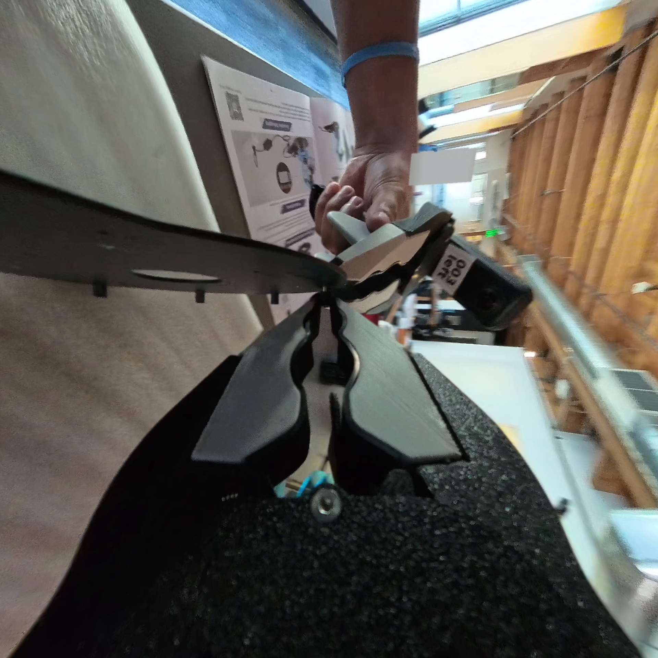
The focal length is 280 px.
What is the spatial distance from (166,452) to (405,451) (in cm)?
5.6

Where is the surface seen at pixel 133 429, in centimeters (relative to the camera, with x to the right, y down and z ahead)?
(-13.6, 7.0, 19.2)

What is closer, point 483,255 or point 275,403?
point 275,403

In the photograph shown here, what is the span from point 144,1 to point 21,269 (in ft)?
0.685

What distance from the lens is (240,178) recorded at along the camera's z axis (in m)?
0.279

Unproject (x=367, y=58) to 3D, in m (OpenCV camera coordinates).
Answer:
(0.033, -0.231, 0.236)

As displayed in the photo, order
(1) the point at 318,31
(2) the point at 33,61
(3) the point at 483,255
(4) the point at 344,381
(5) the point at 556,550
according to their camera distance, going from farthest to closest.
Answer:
(1) the point at 318,31 > (4) the point at 344,381 > (3) the point at 483,255 > (2) the point at 33,61 > (5) the point at 556,550

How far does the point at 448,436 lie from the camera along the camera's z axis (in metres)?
0.068

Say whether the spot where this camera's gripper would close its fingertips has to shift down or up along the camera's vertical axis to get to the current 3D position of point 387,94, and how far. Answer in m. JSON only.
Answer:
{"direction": "up", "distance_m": 0.191}

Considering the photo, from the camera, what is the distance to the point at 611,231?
3942 mm

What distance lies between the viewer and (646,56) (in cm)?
334.8

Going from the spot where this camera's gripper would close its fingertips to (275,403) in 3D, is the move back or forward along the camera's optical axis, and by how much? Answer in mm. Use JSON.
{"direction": "back", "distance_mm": 75}

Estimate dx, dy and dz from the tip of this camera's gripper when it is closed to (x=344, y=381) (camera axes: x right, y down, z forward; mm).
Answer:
(27, 104, 315)

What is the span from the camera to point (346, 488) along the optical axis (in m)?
0.163

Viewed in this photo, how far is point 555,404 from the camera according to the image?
4.958 metres

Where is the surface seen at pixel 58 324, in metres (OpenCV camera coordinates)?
(-0.149, -0.003, 0.152)

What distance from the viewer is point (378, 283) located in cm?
20.7

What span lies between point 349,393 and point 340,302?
2.18 inches

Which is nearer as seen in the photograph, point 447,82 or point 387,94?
point 387,94

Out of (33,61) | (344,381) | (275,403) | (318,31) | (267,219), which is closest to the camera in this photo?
(275,403)

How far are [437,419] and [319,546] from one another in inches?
1.64

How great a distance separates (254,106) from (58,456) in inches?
13.53

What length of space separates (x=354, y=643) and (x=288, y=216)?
1.248 ft

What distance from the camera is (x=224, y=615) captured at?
0.040 m

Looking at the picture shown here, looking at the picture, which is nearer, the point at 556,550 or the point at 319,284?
the point at 556,550

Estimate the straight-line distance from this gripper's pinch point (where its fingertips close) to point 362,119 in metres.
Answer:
0.215

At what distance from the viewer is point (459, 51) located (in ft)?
11.404
